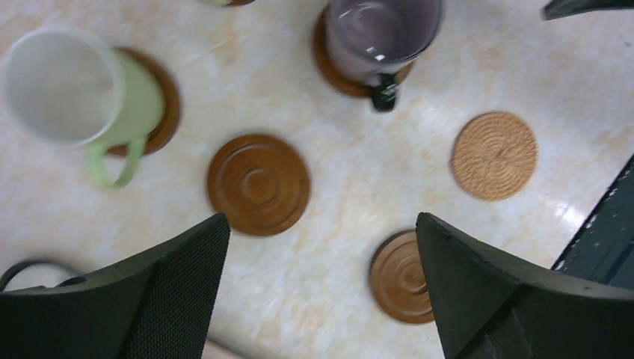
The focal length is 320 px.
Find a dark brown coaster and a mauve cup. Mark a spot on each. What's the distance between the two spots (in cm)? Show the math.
Dark brown coaster: pixel (258, 181), depth ≈ 34.0 cm
Mauve cup: pixel (381, 31), depth ≈ 33.0 cm
Difference across the image ≈ 20.0 cm
Depth difference = 34.0 - 33.0 = 1.0 cm
Straight-line distance = √(difference across the image² + depth difference²) = √(20.0² + 1.0²) = 20.0 cm
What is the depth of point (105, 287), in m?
0.066
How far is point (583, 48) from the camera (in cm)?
35.9
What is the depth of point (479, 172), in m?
0.359
